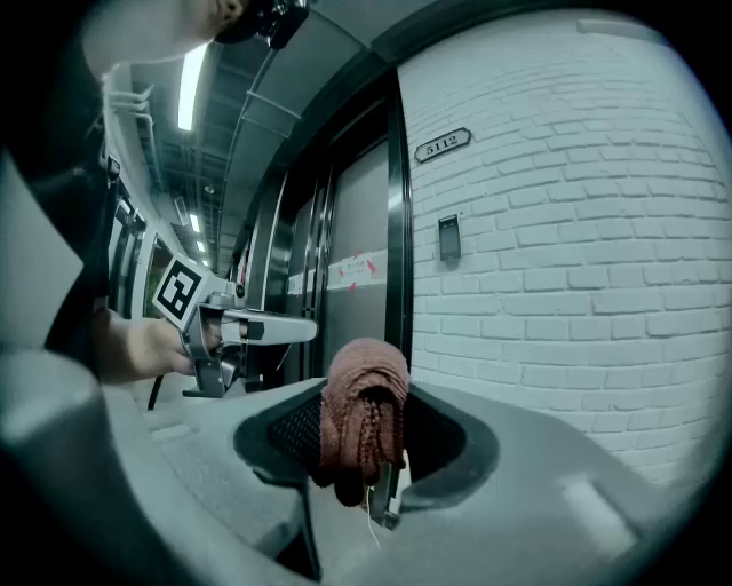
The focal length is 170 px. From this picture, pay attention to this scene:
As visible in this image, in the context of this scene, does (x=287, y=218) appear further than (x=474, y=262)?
Yes

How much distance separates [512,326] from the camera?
0.40 metres

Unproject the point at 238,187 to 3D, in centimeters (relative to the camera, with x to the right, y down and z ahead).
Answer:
(-214.5, -174.7, 219.9)

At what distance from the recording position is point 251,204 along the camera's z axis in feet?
8.75

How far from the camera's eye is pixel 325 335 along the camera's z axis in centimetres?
131.9

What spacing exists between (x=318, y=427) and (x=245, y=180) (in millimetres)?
3315

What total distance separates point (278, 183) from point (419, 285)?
2.72 meters

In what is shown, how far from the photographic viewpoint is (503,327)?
0.41 m

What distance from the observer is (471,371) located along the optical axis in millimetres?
458

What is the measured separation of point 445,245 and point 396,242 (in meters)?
0.20

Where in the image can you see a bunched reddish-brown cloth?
(364, 406)

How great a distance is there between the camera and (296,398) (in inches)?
2.64

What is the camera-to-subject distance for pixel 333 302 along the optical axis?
4.227 ft

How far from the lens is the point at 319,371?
1.32m

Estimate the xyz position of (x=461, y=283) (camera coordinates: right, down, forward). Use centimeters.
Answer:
(30.0, -3.0, 51.6)

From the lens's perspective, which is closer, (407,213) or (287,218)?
(407,213)

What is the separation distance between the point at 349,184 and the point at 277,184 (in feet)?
5.23

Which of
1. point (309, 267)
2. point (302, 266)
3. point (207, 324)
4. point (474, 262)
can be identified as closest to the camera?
point (207, 324)
